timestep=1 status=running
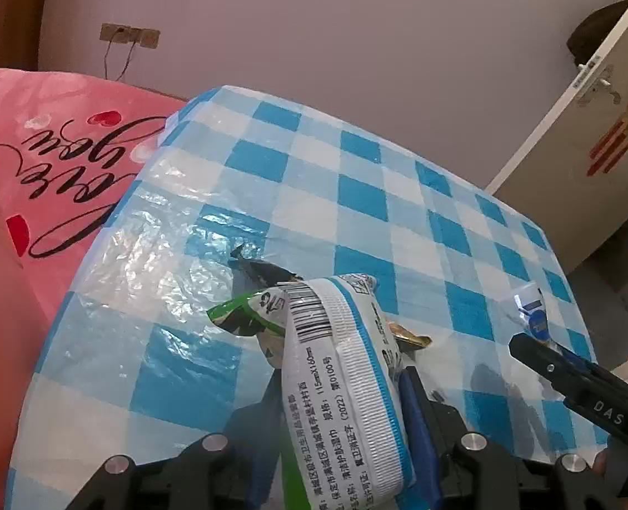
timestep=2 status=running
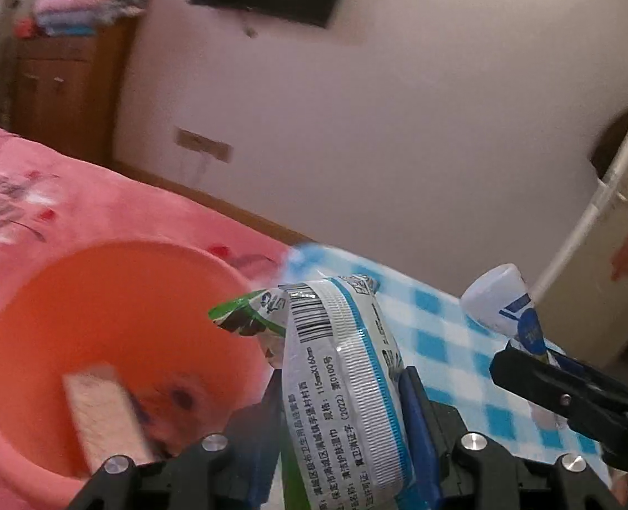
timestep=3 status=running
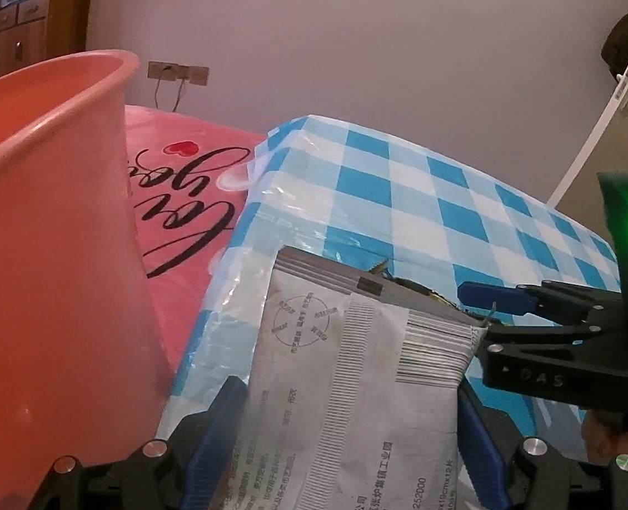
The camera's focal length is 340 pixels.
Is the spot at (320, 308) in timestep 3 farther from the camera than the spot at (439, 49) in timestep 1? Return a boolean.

false

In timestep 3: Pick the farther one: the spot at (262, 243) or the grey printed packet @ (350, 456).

the spot at (262, 243)

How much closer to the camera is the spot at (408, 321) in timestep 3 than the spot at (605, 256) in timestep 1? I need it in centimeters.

236.9 centimeters

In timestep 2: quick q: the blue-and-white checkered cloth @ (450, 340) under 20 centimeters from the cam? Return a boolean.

false

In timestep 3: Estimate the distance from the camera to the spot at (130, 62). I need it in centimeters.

8.4 centimeters

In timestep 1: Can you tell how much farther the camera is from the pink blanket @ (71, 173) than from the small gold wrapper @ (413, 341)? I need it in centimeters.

12.9 centimeters

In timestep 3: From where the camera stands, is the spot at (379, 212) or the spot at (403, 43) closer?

the spot at (379, 212)

